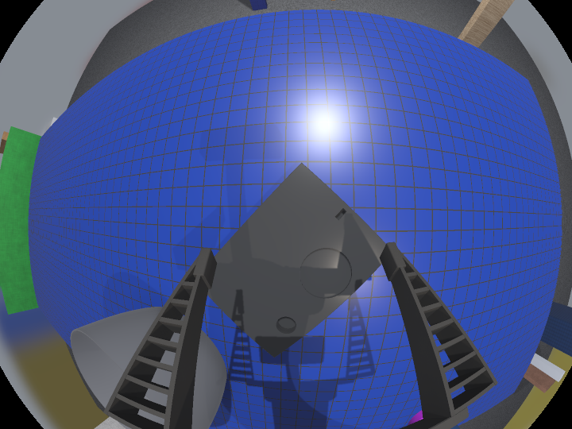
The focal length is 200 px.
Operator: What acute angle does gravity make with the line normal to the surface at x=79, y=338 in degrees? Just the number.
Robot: 90
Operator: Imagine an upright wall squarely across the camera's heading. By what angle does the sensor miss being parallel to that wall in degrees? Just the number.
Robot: 82
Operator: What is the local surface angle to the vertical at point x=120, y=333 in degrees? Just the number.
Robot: 1
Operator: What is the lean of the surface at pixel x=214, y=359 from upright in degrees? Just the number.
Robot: 11
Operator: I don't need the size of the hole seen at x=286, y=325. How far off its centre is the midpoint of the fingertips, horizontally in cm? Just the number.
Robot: 8.5
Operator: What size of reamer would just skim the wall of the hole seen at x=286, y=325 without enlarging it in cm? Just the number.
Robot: 2.0
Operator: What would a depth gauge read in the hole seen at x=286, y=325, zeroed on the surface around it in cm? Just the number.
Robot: 1.2
